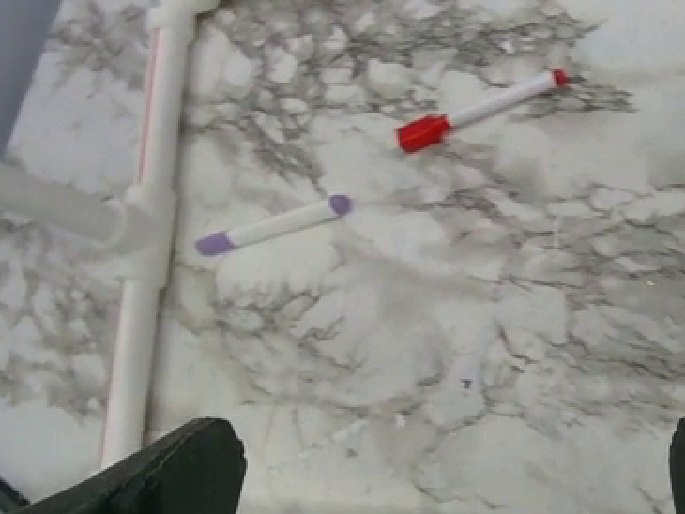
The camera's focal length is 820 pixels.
What's the camera depth reading for the surface at [38, 182] (meters)? Round it. 0.54 meters
is the surface at [601, 196] nearer to camera compared to the surface at [261, 218] yes
Camera-to-surface at [304, 220] range (meters)? Round it. 0.52 meters
what depth is the surface at [395, 23] at
(in meters) Round it. 0.53 meters
Where along the depth axis is the surface at [130, 160], counting from the camera (meters)? Round it. 0.66 meters
how far away is the surface at [188, 181] from the camera in this shot
(in meters) Round it. 0.61 meters
